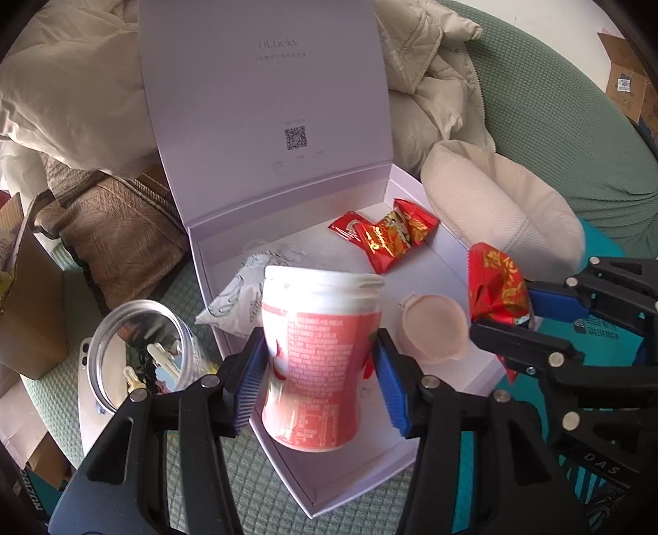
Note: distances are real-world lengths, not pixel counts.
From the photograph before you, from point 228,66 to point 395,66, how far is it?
6.85 inches

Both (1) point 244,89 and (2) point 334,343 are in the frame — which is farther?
(1) point 244,89

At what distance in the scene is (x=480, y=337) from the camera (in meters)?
0.10

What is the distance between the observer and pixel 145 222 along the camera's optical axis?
189 mm

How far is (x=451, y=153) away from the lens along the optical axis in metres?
0.18

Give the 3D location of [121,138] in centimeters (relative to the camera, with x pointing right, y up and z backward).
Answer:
(-14.4, 9.0, -12.2)

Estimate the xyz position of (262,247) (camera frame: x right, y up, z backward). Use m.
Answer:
(-0.057, 0.016, -0.242)

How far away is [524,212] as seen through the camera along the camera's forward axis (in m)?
0.13

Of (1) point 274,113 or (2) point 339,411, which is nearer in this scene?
(2) point 339,411

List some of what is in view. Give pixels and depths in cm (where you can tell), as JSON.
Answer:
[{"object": "white gift box", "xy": [288, 230], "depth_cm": 24.8}, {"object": "pale pink lid", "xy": [436, 325], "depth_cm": 17.9}, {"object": "white patterned pouch", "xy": [239, 296], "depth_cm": 13.5}, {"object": "green quilted sofa cover", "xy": [547, 123]}, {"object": "clear open-mouthed jar", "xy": [136, 342]}, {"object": "white cap", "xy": [322, 277], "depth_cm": 8.9}]

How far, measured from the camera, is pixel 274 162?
0.20 metres

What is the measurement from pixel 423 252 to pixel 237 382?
22.2 centimetres

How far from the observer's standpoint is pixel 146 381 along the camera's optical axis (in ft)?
0.44

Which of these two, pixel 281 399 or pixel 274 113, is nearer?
pixel 281 399

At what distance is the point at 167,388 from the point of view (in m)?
0.14

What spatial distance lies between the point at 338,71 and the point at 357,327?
0.702ft

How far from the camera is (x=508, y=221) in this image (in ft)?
0.44
